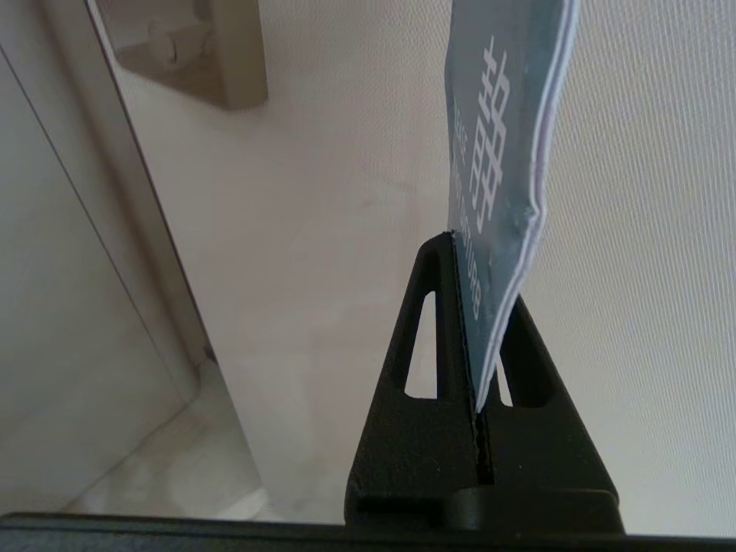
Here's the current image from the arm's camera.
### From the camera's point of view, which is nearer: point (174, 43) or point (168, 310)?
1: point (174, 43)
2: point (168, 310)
1: point (174, 43)

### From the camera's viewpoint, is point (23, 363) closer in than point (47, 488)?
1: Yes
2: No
1: Yes

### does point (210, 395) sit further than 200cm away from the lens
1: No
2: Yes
1: No

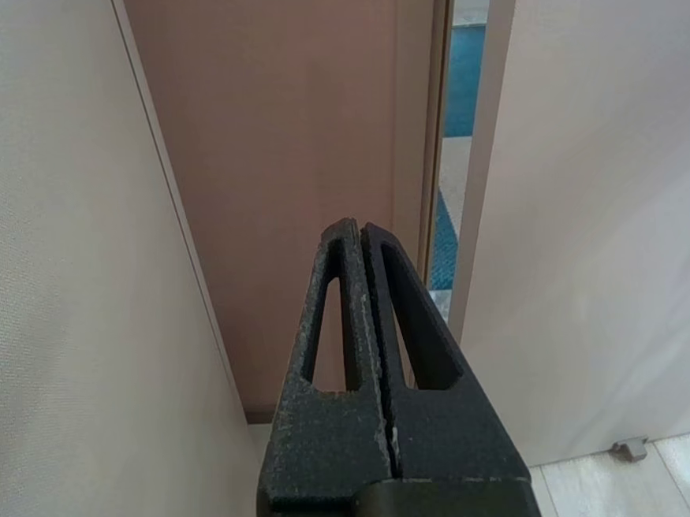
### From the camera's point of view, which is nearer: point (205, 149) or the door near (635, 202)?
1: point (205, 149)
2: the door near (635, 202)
2: the door near (635, 202)

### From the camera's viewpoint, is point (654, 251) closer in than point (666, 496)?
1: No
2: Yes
2: Yes

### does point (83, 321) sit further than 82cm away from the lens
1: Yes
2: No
2: No

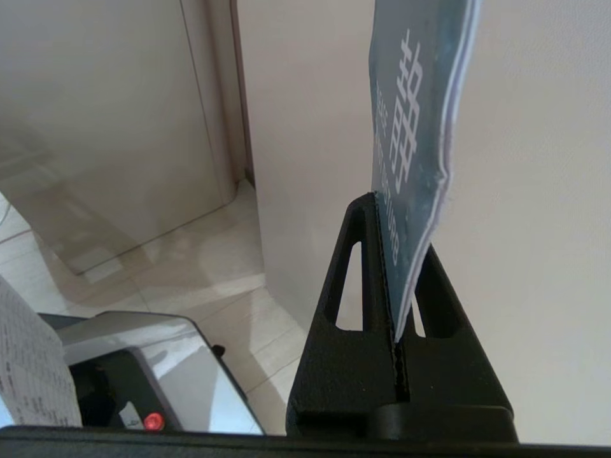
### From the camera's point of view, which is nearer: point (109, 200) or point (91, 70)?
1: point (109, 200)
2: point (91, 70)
2: point (91, 70)

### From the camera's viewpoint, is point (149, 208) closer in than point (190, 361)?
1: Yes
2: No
2: No

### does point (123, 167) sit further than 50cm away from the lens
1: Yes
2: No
1: Yes

